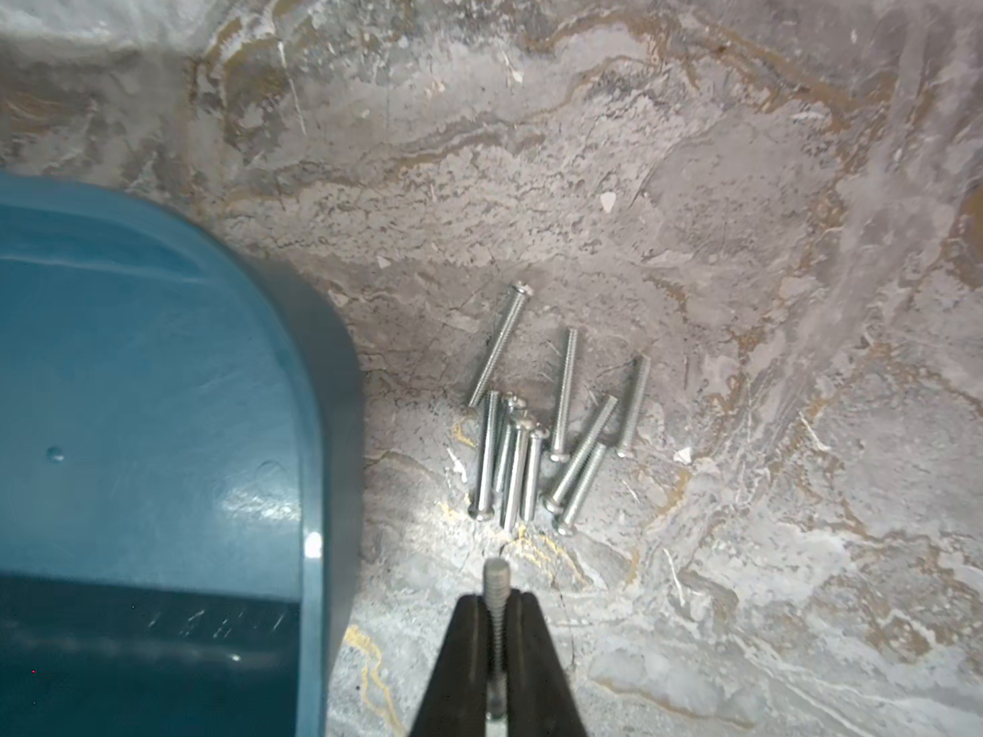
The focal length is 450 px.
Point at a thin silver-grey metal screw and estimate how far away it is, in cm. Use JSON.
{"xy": [523, 293], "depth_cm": 14.8}
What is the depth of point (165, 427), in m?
0.16
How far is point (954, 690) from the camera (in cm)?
17.3
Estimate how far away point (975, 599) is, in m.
0.17
